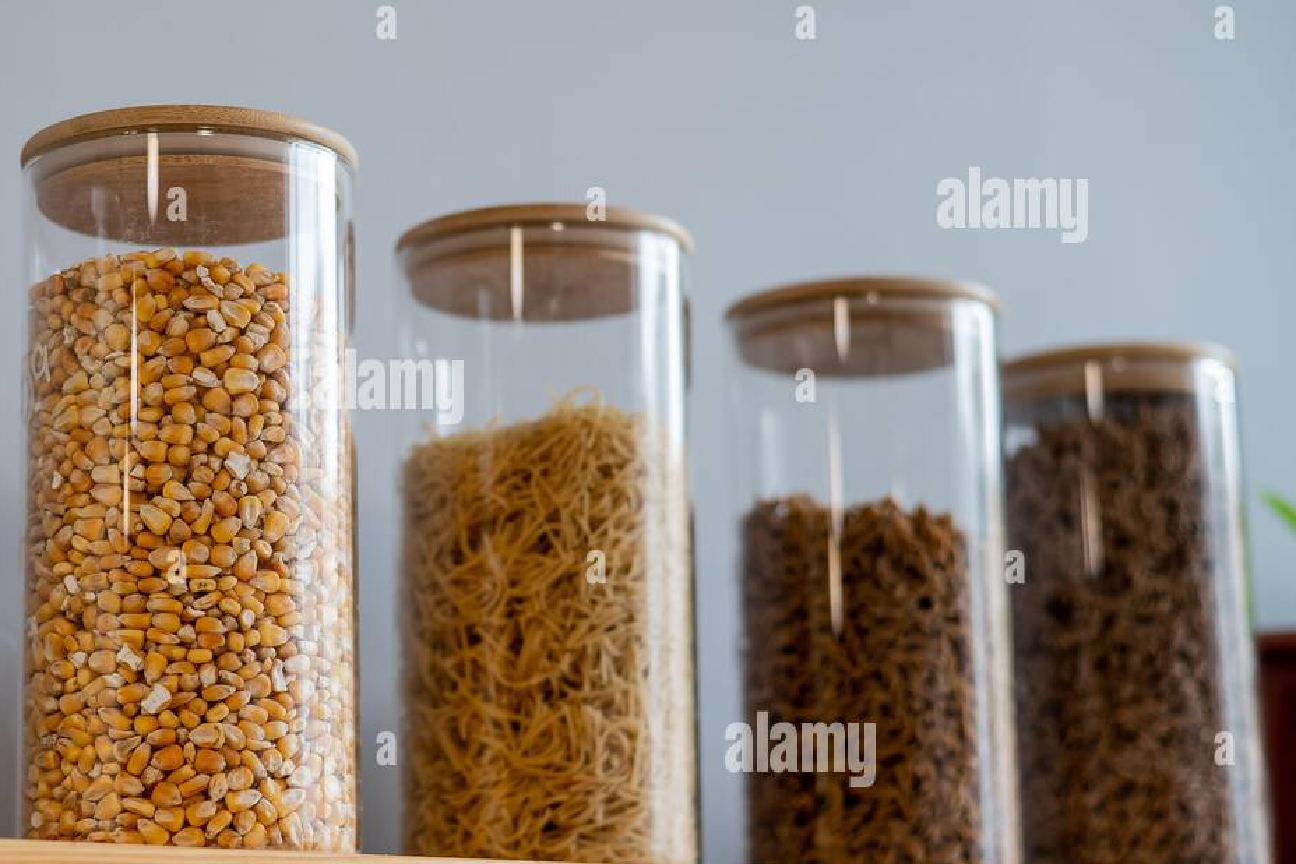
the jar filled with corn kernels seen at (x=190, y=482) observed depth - 83.7 cm
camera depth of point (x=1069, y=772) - 114.5 cm
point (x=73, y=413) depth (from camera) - 85.0 cm
